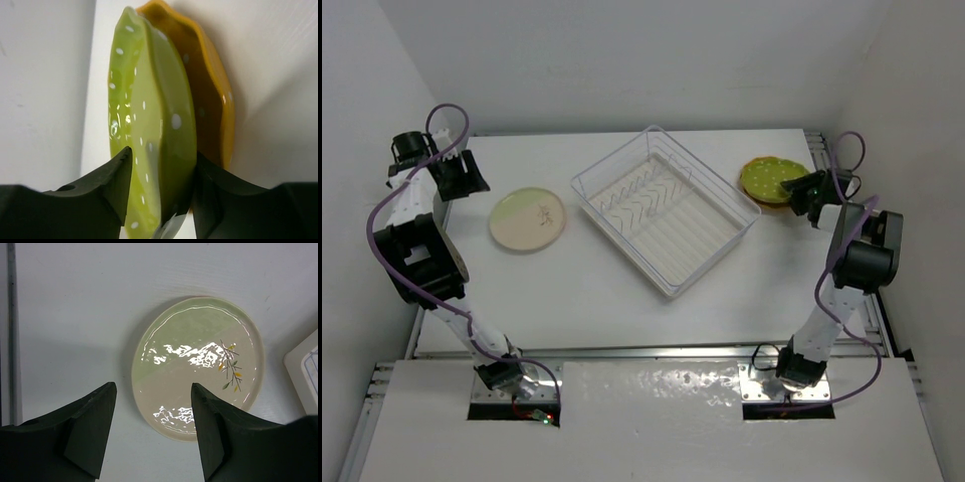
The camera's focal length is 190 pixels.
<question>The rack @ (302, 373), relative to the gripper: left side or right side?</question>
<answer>The lateral correction needed for the rack @ (302, 373) is to the right.</answer>
